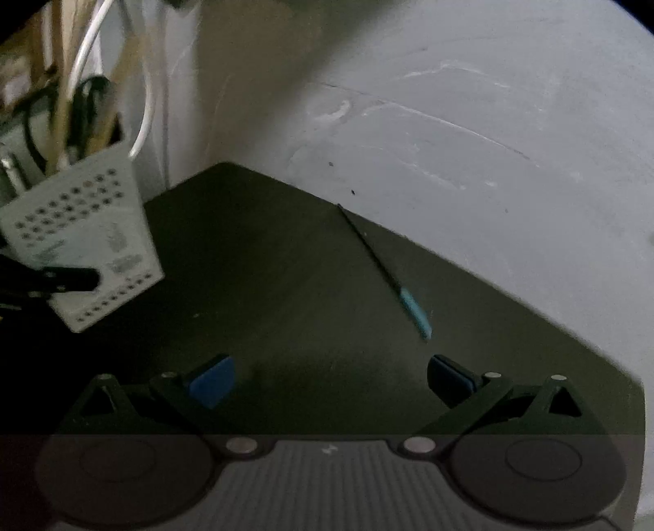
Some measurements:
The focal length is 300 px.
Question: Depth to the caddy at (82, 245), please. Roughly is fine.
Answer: ~16 cm

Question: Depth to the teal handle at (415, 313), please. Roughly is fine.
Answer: ~27 cm

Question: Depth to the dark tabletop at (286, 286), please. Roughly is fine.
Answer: ~27 cm

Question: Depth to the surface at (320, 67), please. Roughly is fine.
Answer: ~28 cm

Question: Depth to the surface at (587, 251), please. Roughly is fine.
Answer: ~23 cm

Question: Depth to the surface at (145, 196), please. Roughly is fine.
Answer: ~58 cm

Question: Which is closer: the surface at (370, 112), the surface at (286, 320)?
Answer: the surface at (286, 320)

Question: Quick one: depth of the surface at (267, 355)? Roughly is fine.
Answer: ~22 cm

